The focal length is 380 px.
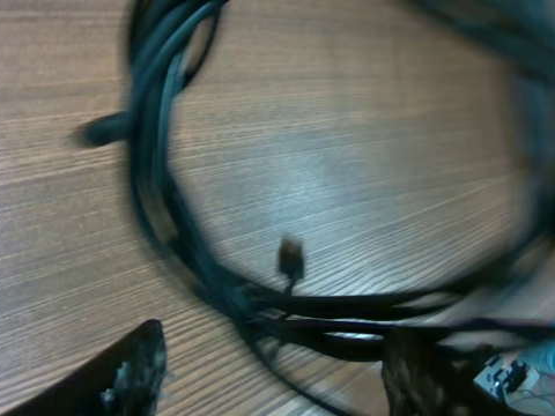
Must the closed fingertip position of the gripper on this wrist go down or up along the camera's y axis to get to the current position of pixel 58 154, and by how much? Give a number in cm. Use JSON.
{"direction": "up", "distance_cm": 7.1}

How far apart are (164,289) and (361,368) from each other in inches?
9.31

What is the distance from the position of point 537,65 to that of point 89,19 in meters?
0.740

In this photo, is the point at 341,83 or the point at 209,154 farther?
the point at 341,83

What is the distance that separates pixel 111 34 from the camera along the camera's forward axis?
28.1 centimetres

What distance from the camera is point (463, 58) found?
541 millimetres

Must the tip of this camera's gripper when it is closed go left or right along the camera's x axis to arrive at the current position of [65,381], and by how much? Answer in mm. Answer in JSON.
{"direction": "left", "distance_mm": 35}

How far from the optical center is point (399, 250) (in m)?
0.445

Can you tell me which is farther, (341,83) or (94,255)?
(341,83)

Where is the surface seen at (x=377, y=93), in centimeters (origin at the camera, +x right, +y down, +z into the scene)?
(11.7, -13.4, 43.7)

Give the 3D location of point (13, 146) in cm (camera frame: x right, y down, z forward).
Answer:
(-17.3, -4.1, 24.4)

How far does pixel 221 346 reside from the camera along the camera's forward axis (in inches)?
12.46

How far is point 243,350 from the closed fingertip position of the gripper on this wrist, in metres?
0.251

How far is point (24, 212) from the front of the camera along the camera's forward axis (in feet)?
0.807

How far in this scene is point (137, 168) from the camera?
286 millimetres

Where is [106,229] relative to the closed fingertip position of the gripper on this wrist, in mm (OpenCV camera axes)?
(-123, -18, 177)

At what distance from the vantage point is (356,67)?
420mm

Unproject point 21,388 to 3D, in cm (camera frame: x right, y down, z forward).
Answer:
(-16.5, 11.7, 24.0)

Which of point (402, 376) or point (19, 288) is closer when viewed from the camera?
point (402, 376)

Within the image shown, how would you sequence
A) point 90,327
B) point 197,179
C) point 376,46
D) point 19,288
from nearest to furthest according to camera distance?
1. point 19,288
2. point 90,327
3. point 197,179
4. point 376,46

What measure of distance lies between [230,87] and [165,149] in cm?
8.4

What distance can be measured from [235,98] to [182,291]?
0.173 metres

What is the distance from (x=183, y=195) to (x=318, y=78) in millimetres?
193

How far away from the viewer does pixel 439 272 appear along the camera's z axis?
0.486 m

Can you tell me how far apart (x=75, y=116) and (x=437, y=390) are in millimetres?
281

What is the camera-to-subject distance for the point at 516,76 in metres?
0.627

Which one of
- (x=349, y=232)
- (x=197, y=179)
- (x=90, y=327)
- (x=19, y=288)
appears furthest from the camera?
(x=349, y=232)
